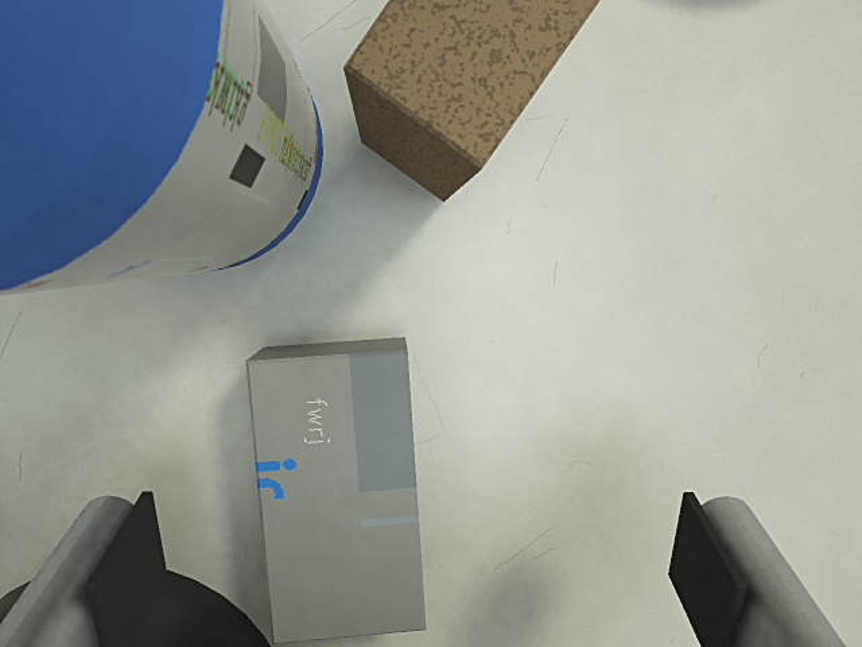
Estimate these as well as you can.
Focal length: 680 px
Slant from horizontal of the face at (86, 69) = 62 degrees
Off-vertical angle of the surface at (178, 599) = 0 degrees
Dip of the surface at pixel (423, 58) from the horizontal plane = 0 degrees
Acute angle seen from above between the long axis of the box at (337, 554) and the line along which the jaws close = 86 degrees
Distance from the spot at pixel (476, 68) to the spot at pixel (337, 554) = 118 millimetres
